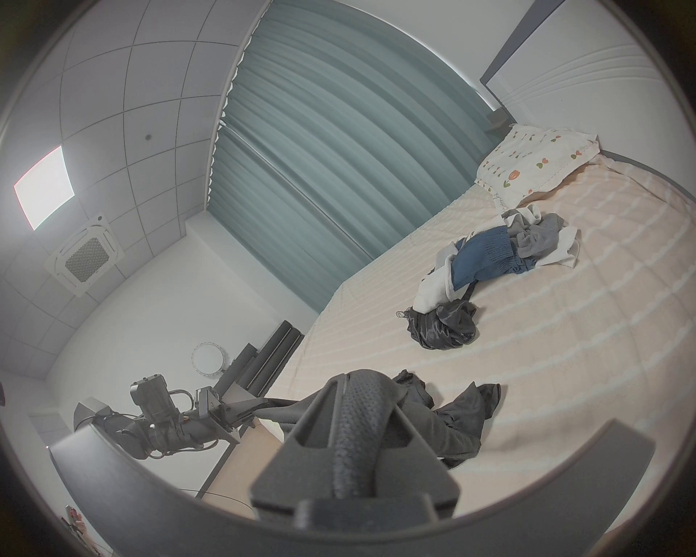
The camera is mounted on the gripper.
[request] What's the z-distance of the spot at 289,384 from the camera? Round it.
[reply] That's 1.01 m.
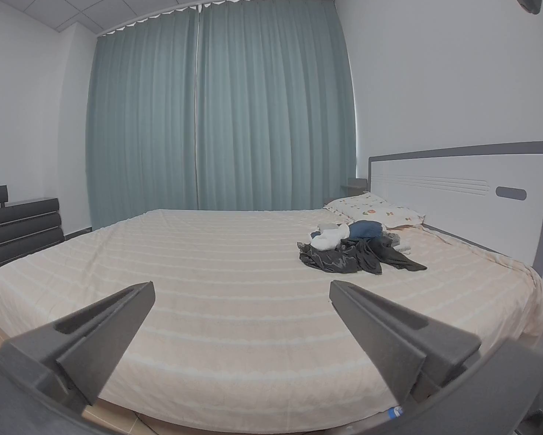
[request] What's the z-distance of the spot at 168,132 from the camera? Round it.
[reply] That's 1.74 m.
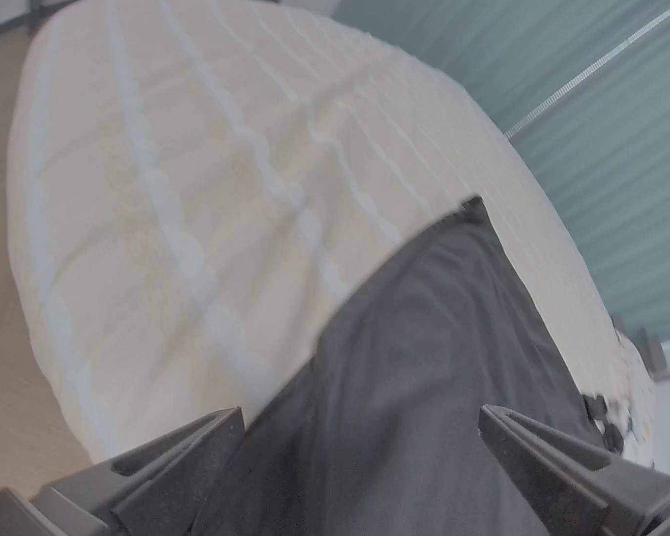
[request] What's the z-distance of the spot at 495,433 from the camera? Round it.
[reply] That's 0.07 m.
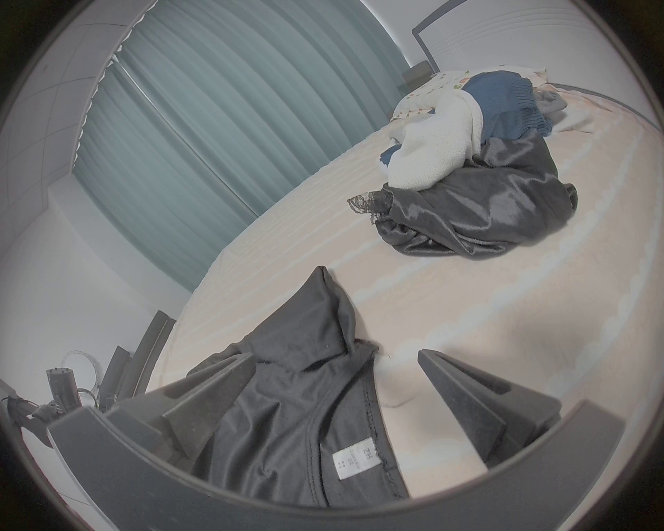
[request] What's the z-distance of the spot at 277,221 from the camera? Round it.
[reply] That's 0.68 m.
